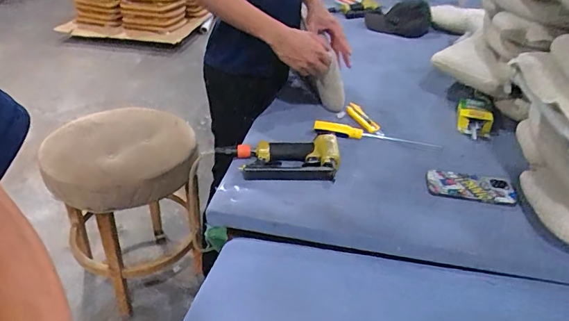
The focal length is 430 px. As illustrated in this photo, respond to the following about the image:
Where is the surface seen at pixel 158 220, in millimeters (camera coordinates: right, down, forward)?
(-543, 259, 1872)

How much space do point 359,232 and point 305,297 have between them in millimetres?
168

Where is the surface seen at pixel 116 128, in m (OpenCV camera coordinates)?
(-0.562, -0.108, 1.449)

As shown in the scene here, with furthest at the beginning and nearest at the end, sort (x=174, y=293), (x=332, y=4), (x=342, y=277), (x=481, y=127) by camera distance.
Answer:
(x=332, y=4), (x=174, y=293), (x=481, y=127), (x=342, y=277)

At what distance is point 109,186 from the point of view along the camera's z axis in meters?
1.215

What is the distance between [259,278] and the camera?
0.686 m

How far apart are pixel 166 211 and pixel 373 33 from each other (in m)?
1.124

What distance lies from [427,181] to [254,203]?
34.6 cm

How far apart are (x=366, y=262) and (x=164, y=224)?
4.323 ft

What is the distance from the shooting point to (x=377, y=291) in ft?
2.205

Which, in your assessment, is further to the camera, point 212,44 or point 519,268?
point 212,44

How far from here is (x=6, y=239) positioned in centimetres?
29.8

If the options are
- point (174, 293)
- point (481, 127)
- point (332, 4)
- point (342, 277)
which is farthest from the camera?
point (332, 4)

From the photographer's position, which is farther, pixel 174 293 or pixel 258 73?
pixel 174 293

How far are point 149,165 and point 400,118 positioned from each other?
0.722 meters

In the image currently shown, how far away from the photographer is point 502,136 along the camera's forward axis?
3.277 ft

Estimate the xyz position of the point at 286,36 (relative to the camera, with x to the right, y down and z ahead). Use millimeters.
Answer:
(5, -270, 945)

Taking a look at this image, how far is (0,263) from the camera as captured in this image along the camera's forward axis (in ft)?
0.944

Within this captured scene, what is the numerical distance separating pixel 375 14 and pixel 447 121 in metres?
0.806

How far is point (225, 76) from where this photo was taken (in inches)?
43.39

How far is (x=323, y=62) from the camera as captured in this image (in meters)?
0.960

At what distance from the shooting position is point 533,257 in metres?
0.706
